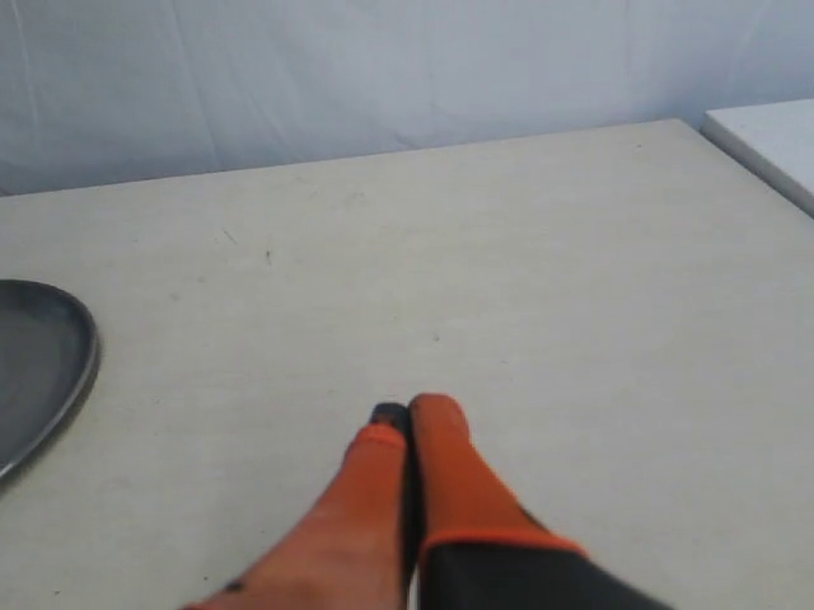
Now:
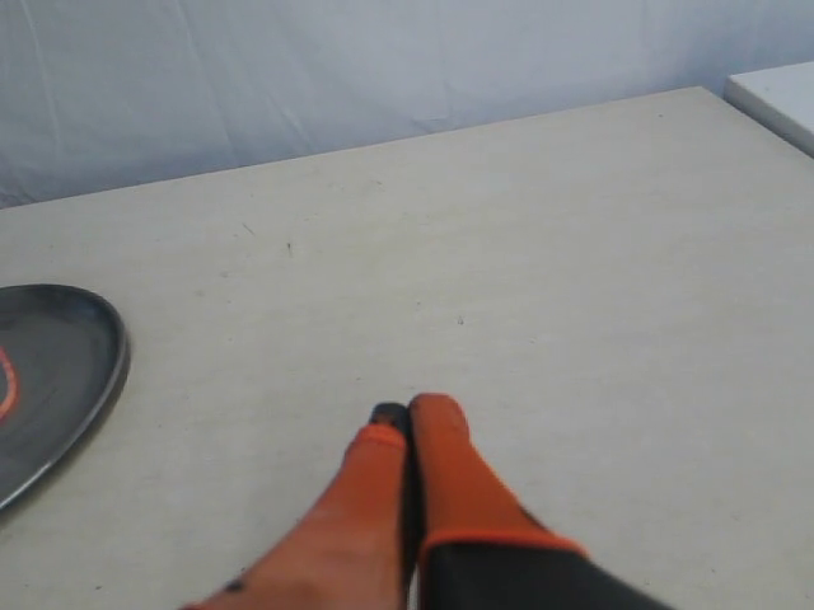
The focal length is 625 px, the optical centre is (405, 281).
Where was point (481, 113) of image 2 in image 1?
[465, 132]
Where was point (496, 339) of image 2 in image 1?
[472, 357]
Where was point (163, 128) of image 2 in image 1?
[146, 128]
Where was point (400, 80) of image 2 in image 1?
[387, 95]
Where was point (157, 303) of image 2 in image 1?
[131, 304]
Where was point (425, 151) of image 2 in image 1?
[409, 167]
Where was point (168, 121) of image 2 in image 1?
[151, 121]
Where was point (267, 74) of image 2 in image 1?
[255, 80]
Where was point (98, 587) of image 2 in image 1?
[58, 593]
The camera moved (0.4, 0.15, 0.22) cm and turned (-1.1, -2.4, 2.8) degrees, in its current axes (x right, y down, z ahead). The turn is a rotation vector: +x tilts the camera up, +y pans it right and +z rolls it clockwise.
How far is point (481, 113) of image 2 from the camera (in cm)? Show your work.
In image 1: (465, 132)
Lens distortion: small
With the camera's turn undone = (465, 132) rotated by (1.1, 2.4, -2.8) degrees = (484, 115)
Shift in x = 484 - 481 = 3 px, too small to triangulate
Depth by eye ≈ 69.0 cm
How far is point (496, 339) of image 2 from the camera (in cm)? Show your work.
In image 1: (472, 357)
Lens distortion: small
With the camera's turn undone = (472, 357) rotated by (1.1, 2.4, -2.8) degrees = (502, 341)
Shift in x = 502 - 496 = 6 px, too small to triangulate
Depth by eye ≈ 40.0 cm
